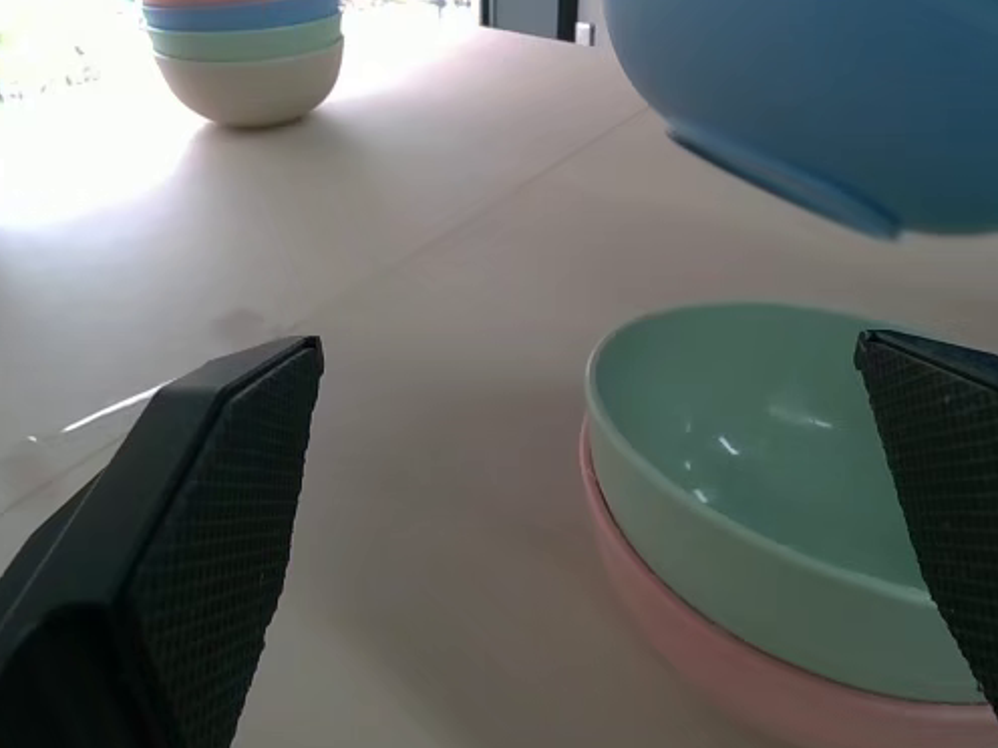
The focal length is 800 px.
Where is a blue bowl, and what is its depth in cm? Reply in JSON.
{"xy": [266, 15], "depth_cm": 49.5}
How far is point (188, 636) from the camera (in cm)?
6.4
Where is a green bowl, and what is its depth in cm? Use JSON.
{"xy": [735, 449], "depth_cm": 25.5}
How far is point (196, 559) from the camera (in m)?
0.066
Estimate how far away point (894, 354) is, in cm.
9.4
